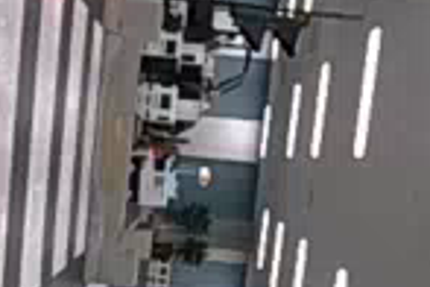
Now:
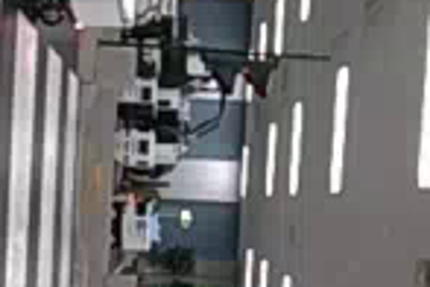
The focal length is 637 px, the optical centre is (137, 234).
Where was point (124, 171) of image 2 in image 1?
[144, 125]
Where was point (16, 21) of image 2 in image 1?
out of view
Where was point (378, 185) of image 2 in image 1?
[404, 151]
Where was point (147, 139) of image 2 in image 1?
[169, 94]
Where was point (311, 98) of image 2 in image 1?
[340, 59]
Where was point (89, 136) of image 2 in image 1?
[111, 88]
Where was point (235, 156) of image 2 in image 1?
[257, 115]
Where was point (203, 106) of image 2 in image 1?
[227, 63]
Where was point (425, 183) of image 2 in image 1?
out of view
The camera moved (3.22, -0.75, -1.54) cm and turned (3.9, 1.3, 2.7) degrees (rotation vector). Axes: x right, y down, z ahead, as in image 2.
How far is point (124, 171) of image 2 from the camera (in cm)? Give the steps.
Same point in image 1: (144, 125)
Lens distortion: small
With the camera's turn undone = (144, 125) rotated by (-3.9, -1.3, -2.7) degrees = (125, 169)
Disparity in y = 169 − 171 = -2 px, too small to triangulate
Depth ≈ 991.8 cm
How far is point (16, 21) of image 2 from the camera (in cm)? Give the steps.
Same point in image 1: out of view, so can't triangulate
Depth ≈ 400.5 cm
